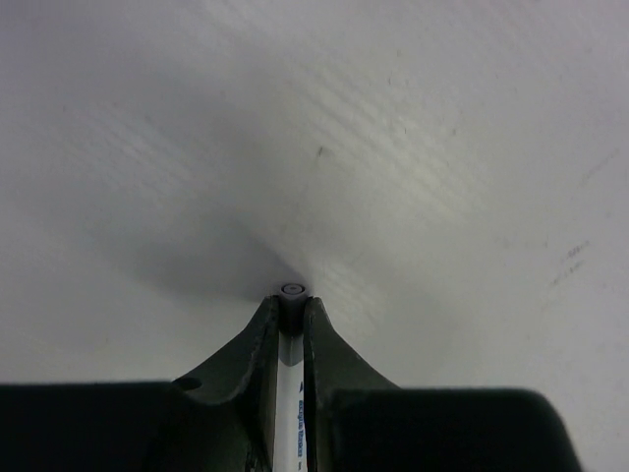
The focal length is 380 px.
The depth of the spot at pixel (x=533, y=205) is 15.4 cm.
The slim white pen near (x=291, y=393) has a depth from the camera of 15.5 cm.
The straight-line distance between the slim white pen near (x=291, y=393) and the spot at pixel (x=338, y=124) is 10.6 cm.
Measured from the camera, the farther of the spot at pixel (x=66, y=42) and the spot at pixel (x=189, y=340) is the spot at pixel (x=189, y=340).
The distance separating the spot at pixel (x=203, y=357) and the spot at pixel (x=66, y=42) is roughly 12.0 cm.
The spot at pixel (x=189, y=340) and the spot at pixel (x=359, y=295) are 7.2 cm apart.
